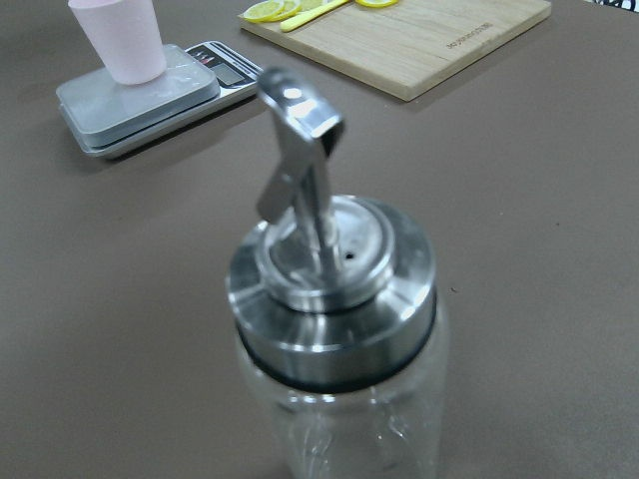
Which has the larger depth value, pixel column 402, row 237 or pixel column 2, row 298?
The farther one is pixel column 2, row 298.
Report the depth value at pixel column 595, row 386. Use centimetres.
The depth is 24.5 centimeters.
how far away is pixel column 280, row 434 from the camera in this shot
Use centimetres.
Around 13.0 centimeters.
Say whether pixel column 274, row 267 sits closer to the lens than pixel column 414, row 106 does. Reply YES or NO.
YES
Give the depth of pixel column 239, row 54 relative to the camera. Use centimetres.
It's roughly 54.6 centimeters from the lens.
